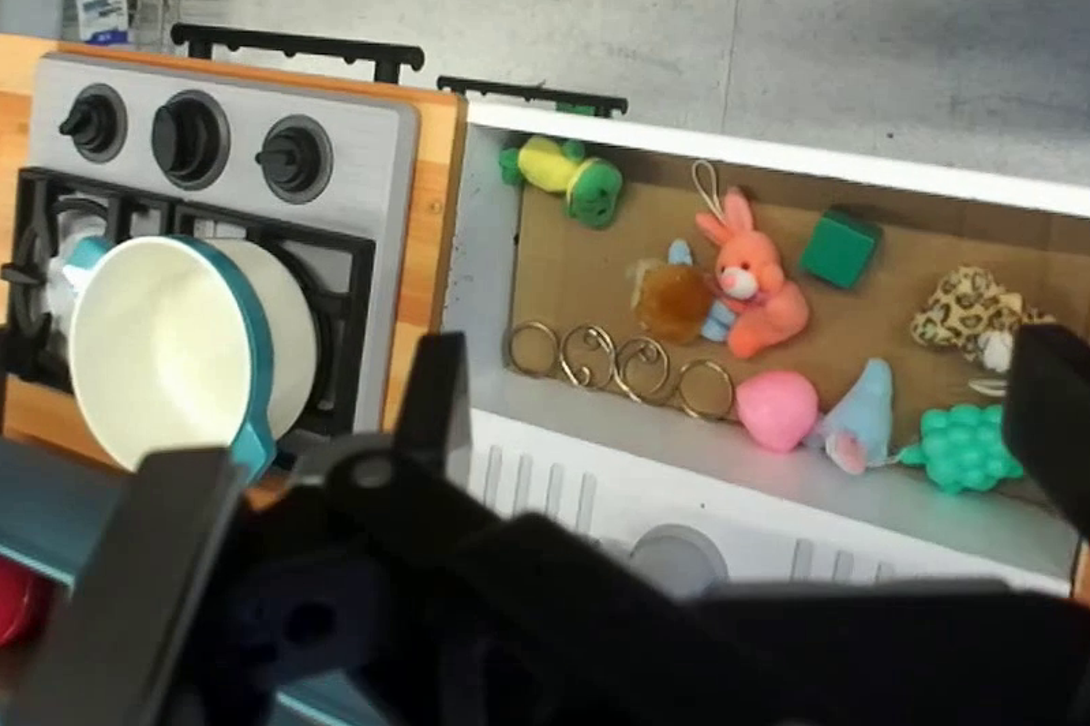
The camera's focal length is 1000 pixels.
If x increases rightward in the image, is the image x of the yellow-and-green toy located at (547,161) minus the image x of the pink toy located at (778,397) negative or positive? negative
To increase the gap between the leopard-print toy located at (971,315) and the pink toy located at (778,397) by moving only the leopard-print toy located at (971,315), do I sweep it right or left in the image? right
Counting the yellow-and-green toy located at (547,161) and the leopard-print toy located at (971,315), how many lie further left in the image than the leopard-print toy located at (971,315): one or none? one
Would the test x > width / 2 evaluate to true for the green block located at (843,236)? yes
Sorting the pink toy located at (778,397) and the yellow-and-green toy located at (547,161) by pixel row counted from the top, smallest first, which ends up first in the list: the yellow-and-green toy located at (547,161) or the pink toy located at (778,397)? the yellow-and-green toy
